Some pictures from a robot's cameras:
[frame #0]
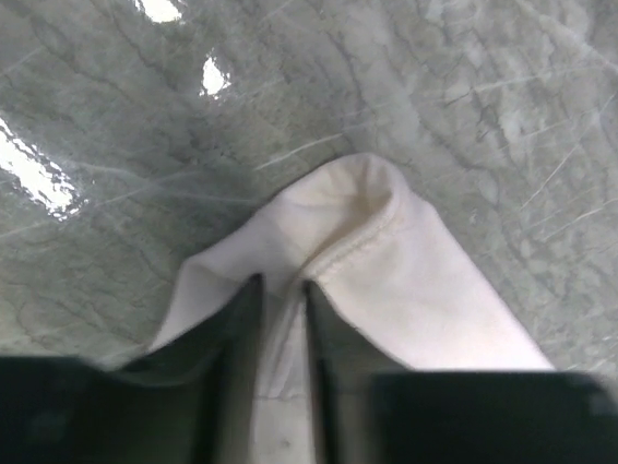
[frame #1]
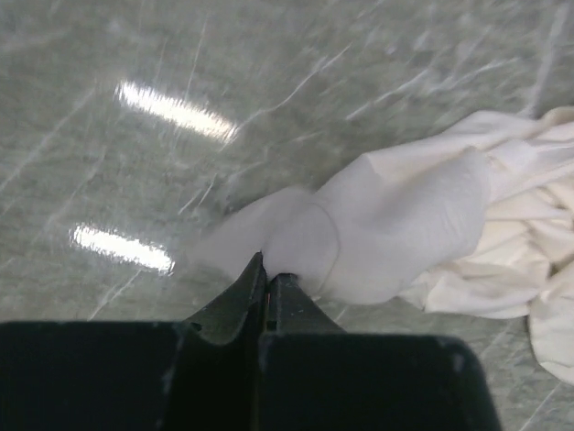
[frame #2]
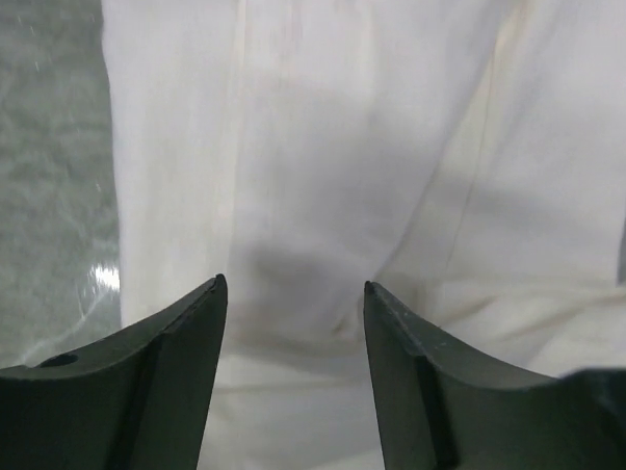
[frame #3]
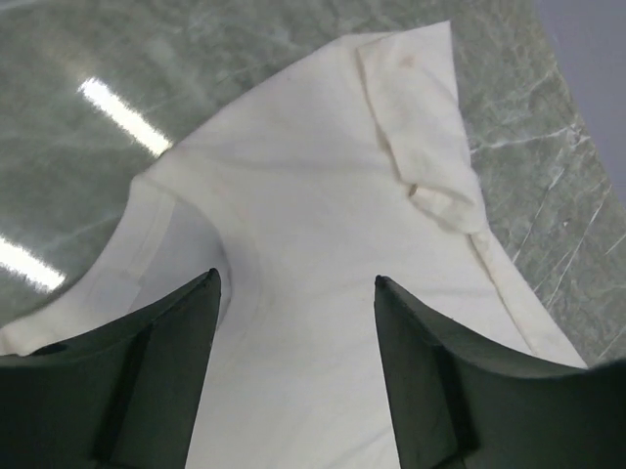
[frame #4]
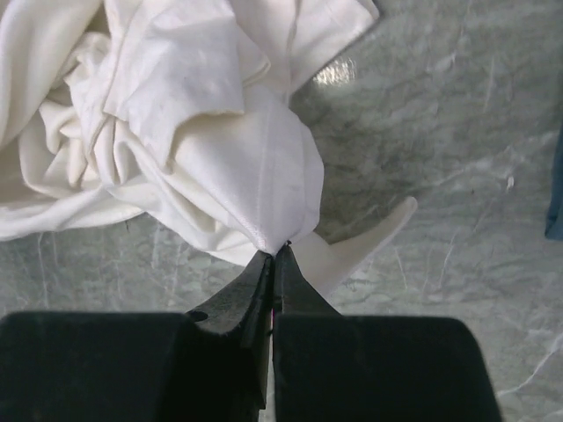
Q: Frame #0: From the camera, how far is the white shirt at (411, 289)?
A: roughly 178 mm
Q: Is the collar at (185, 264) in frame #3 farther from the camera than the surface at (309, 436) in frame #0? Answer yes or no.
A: yes
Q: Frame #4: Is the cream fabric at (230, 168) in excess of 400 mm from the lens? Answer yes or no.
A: no
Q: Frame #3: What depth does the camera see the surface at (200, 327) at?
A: roughly 127 mm
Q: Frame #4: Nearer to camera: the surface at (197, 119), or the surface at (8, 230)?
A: the surface at (197, 119)
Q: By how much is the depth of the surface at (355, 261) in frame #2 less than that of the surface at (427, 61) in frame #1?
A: 104 mm
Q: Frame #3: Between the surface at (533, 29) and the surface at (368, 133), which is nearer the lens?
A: the surface at (368, 133)
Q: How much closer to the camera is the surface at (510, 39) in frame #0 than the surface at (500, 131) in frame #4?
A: 53 mm
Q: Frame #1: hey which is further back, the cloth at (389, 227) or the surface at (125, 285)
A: the surface at (125, 285)
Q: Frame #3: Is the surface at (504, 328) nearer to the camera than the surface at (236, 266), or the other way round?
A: the surface at (236, 266)
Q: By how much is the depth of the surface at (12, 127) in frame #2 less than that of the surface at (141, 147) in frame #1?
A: 80 mm
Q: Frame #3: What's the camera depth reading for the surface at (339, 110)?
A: roughly 304 mm
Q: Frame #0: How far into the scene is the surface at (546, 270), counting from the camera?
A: roughly 200 mm
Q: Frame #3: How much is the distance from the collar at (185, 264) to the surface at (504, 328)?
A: roughly 368 mm
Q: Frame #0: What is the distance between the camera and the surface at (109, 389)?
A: roughly 37 mm
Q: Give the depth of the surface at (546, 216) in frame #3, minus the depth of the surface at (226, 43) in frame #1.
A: 179 mm
